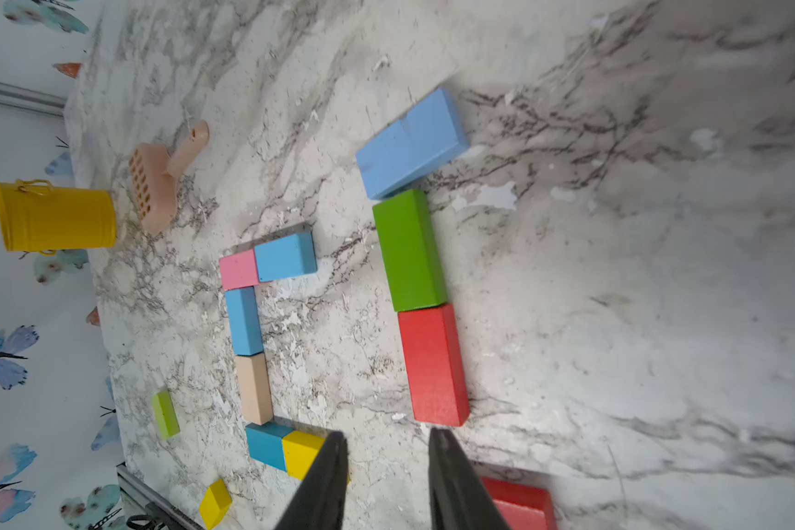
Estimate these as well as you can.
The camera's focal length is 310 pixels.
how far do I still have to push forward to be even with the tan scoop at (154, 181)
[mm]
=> approximately 293 millimetres
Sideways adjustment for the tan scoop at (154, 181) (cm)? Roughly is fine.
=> 26 centimetres left
